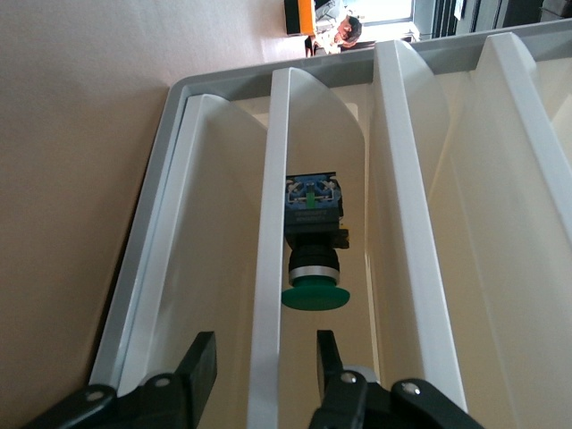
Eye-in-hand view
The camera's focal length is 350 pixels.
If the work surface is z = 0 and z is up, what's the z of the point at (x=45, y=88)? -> It's 0.0 centimetres up.
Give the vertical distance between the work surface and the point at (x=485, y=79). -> It's 21.2 centimetres up.
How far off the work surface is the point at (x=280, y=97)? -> Its height is 8.5 centimetres.
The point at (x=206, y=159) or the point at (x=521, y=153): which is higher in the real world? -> It's the point at (x=521, y=153).
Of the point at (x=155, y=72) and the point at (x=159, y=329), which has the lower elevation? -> The point at (x=155, y=72) is lower.
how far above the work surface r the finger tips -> The tips are 8.3 centimetres up.
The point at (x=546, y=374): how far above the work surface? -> Its height is 21.2 centimetres.
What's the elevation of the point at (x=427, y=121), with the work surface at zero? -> It's 18.7 centimetres up.
